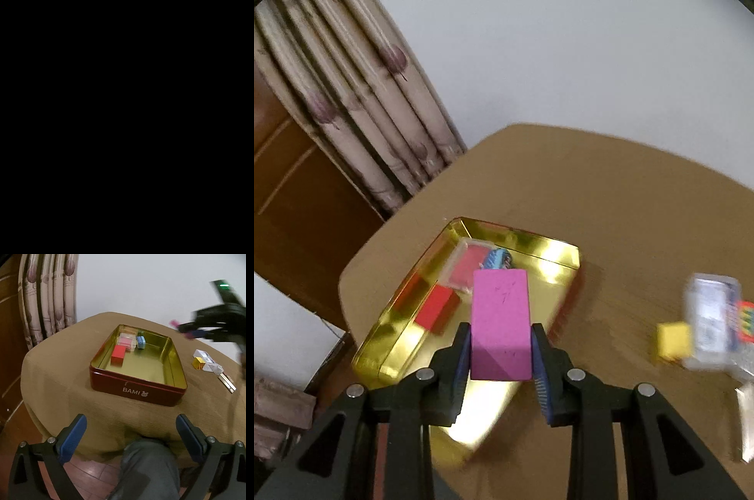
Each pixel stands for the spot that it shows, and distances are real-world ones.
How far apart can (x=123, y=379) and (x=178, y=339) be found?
1.380 feet

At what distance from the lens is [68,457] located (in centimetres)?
6.5

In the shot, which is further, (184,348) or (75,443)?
(184,348)

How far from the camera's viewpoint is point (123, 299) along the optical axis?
1.956 feet

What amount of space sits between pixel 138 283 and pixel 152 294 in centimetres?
10.2

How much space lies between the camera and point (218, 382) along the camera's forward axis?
0.30m

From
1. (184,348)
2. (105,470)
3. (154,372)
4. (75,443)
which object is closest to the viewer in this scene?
(75,443)

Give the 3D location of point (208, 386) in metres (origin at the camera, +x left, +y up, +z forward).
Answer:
(-0.251, -0.025, 0.280)

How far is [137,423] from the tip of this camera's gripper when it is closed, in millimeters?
80

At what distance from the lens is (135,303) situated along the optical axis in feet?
1.93

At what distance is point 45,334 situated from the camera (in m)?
0.65

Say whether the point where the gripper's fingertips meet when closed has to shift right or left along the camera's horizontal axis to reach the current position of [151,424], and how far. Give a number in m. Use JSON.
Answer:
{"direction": "right", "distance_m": 0.042}

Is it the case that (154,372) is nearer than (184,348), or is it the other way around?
(154,372)

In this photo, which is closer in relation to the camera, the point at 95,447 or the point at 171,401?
the point at 171,401

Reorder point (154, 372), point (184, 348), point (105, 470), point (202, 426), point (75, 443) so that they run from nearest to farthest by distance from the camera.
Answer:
point (75, 443), point (202, 426), point (154, 372), point (184, 348), point (105, 470)

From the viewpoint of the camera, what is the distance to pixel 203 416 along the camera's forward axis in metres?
0.21

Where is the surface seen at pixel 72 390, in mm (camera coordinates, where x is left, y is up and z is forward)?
(104, -27, 224)

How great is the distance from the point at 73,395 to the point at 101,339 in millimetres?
229

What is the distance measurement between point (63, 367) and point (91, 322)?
0.31m

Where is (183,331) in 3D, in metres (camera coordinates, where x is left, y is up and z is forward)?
(-0.095, 0.073, 0.159)

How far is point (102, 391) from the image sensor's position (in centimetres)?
22.6

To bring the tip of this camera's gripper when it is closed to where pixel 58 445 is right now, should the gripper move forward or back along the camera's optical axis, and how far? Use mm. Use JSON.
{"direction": "back", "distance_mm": 66}

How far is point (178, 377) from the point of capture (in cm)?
23.2

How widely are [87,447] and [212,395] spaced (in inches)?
15.23

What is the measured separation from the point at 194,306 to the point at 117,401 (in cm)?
61.4

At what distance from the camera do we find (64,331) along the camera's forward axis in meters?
0.41

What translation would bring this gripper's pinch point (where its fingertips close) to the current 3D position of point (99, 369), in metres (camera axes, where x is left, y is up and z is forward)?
(0.048, 0.053, 0.060)
